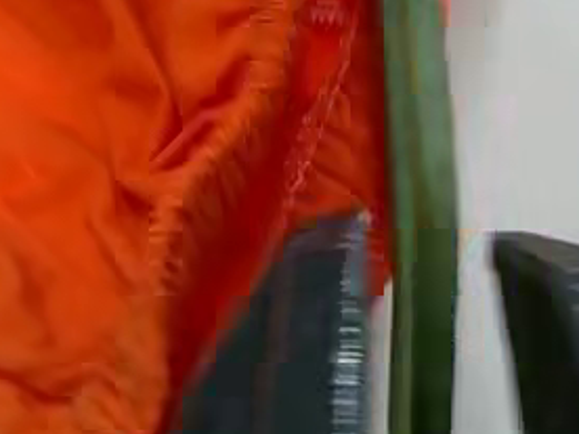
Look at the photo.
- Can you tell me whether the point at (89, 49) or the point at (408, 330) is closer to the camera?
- The point at (408, 330).
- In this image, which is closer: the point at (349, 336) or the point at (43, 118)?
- The point at (349, 336).
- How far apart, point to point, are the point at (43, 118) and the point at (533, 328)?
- About 11.1 centimetres.
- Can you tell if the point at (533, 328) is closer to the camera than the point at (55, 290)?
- Yes.
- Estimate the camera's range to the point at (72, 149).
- About 15.9 centimetres.
